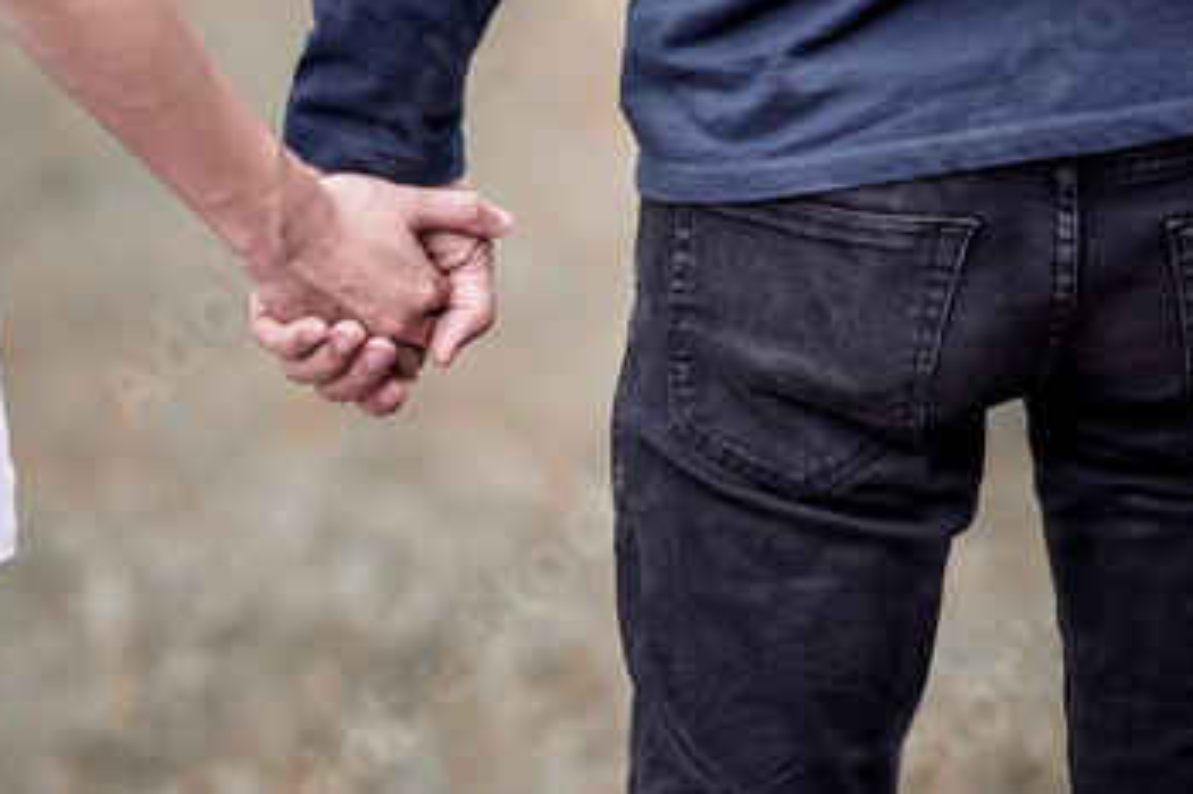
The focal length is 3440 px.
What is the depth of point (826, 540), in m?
1.705
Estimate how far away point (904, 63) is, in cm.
164.6
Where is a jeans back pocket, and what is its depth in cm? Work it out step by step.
Location: (806, 335)
Edge pixels: (686, 441), (949, 216)
Apparent span = sqrt((949 - 686)^2 + (441 - 216)^2) = 346 px
Real span: about 17.0 cm
Depth = focal length * real span / apparent span = 3440 * 17.0 / 346 = 169.0 cm
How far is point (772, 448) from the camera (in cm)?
170.1
